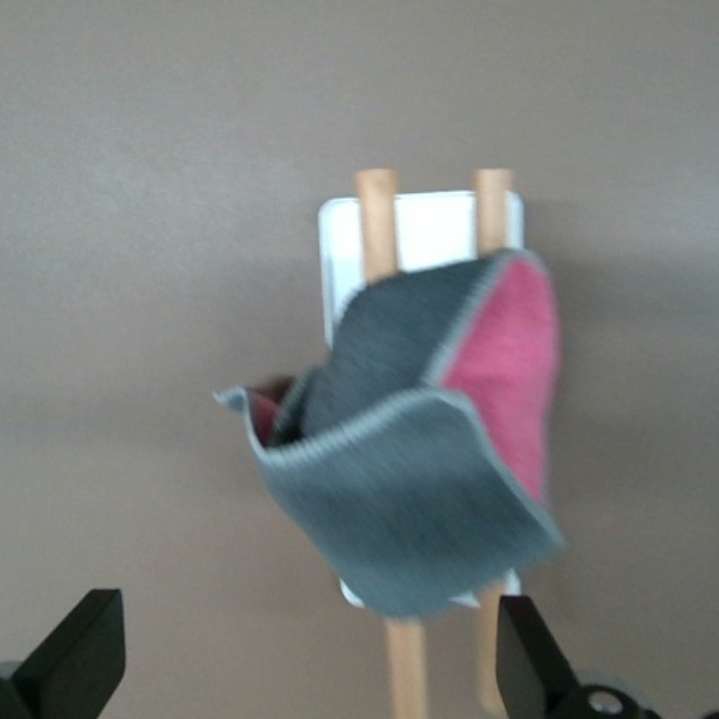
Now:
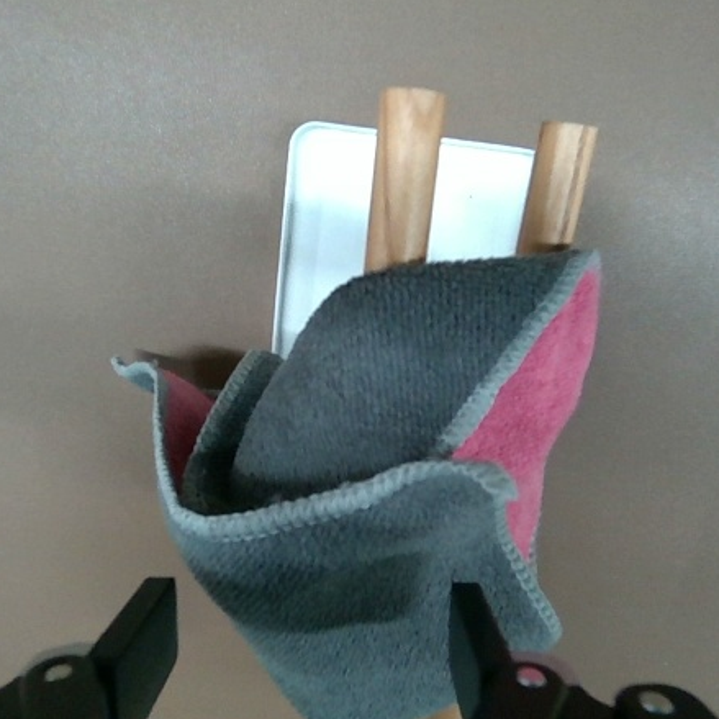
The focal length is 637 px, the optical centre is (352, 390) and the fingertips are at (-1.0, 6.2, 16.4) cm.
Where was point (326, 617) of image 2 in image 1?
[367, 515]
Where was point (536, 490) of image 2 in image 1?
[532, 437]
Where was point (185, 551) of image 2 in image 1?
[271, 479]
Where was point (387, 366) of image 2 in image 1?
[383, 342]
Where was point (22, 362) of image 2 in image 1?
[150, 410]
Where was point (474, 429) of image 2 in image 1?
[445, 373]
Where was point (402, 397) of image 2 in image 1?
[395, 360]
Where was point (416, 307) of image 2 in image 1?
[395, 301]
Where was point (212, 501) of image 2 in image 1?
[285, 445]
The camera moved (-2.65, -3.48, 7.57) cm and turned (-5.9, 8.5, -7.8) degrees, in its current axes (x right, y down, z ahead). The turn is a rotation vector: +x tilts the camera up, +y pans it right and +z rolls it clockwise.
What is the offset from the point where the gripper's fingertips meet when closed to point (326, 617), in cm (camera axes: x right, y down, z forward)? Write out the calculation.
In image 1: (367, 515)
Lens distortion: small
Corrected for the turn = (367, 515) rotated by (5.9, -8.5, 7.8) degrees = (260, 443)
Parallax in y = 443 - 617 = -174 px
Pixels from centre = 443 - 390 = 53 px
Depth = (focal length × move down - pixels from centre × move ahead) / parallax = (637 × (-3.48) - 53 × 7.57) / (-174) = (-2216.76 - 401.21) / (-174) = -2617.97 / (-174) = 15.0 cm
Right of the camera = (x - centre x) × depth / focal length = (326 - 352) × 15.0 / 637 = -0.6 cm
Down from the camera = (y - centre y) × depth / focal length = (617 - 390) × 15.0 / 637 = 5.3 cm
Offset = (right, down, depth) - fingertips = (-0.6, 5.3, 15.0) - (-1.0, 6.2, 16.4) = (0.4, -0.9, -1.4) cm
If I closed now, would that point be between the fingertips? yes
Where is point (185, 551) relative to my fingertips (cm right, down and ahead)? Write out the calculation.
In image 1: (271, 479)
Lens distortion: small
Corrected for the turn = (271, 479) rotated by (5.9, -8.5, 7.8) degrees = (166, 396)
Parallax in y = 396 - 551 = -155 px
Pixels from centre = 396 - 390 = 6 px
Depth = (focal length × move down - pixels from centre × move ahead) / parallax = (637 × (-3.48) - 6 × 7.57) / (-155) = (-2216.76 - 45.42) / (-155) = -2262.18 / (-155) = 14.6 cm
Right of the camera = (x - centre x) × depth / focal length = (185 - 352) × 14.6 / 637 = -3.8 cm
Down from the camera = (y - centre y) × depth / focal length = (551 - 390) × 14.6 / 637 = 3.7 cm
Offset = (right, down, depth) - fingertips = (-3.8, 3.7, 14.6) - (-1.0, 6.2, 16.4) = (-2.8, -2.5, -1.8) cm
If I closed now, would that point be between the fingertips? no
